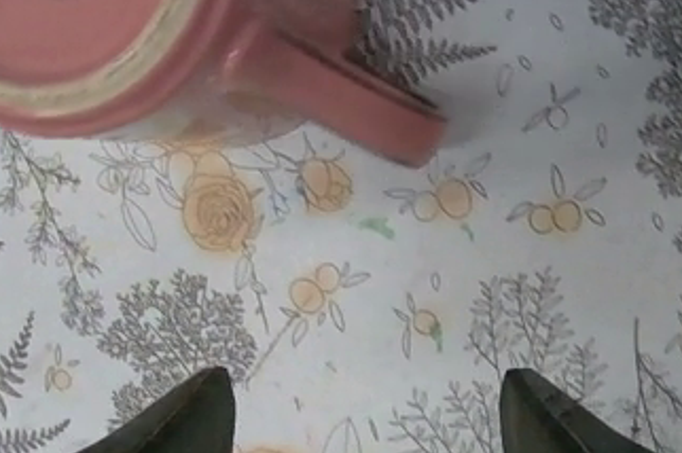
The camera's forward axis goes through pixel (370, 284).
Could you work out the 3D offset from the gripper's fingertips to the mug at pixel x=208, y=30? Three numbers please, in meters, along the camera axes: x right, y up, z backward.
(-0.031, 0.071, -0.019)
Where would the handle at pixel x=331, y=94 be in the camera's coordinate system (x right, y up, z backward)? Give x, y, z in meters.
(-0.009, 0.046, -0.202)
